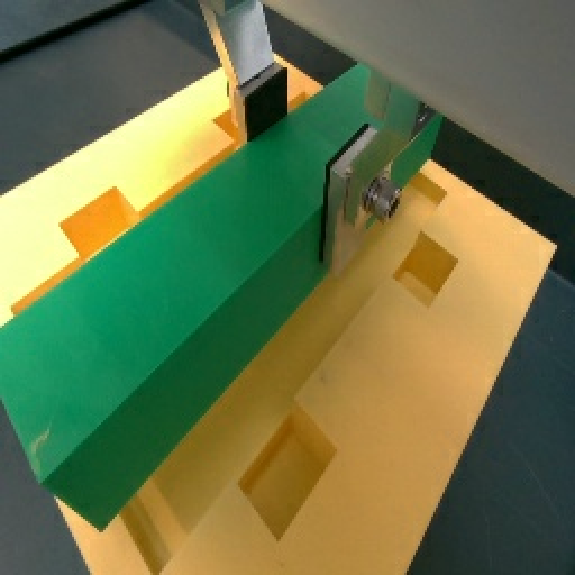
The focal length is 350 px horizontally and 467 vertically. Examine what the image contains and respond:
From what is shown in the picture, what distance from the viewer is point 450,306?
16.7 centimetres

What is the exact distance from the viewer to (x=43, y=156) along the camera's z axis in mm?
285

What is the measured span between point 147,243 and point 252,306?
0.035 m

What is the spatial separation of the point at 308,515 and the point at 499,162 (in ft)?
0.772

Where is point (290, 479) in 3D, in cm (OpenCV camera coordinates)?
(0.4, 6.1, 14.8)

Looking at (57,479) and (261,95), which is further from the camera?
(261,95)

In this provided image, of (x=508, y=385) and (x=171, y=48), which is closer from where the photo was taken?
(x=508, y=385)

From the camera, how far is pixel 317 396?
0.143 m

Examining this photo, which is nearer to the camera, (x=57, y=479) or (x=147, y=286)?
(x=57, y=479)

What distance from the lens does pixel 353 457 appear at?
0.433 ft

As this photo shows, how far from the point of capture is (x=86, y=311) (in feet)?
0.309

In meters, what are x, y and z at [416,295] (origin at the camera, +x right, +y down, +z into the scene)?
(0.078, 0.004, 0.201)

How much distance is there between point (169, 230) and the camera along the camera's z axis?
0.109 m

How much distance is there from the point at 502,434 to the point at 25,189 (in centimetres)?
28.4

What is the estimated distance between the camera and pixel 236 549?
116mm

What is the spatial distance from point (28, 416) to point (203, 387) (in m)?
0.045

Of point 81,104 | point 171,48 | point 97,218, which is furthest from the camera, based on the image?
point 171,48

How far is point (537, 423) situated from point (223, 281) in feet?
0.661

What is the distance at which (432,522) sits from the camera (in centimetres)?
17.4

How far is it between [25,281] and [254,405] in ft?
0.381

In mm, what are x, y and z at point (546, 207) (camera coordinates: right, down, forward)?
(185, -42, 242)

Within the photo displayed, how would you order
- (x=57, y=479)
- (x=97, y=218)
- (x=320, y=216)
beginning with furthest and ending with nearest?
1. (x=97, y=218)
2. (x=320, y=216)
3. (x=57, y=479)

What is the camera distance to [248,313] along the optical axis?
111 millimetres
